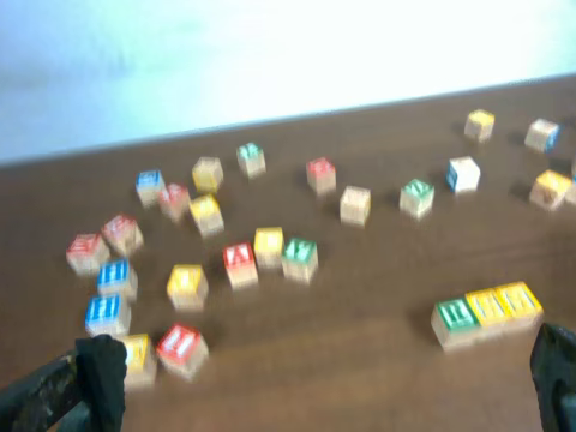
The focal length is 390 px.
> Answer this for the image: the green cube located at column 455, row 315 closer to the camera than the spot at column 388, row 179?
yes
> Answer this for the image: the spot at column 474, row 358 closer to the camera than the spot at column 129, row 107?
yes
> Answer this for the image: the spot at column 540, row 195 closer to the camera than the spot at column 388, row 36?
yes
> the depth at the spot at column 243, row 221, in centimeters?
50.7 centimetres
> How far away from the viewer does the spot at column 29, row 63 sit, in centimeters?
58.0 centimetres
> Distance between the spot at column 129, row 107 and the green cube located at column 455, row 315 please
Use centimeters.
56.9 centimetres
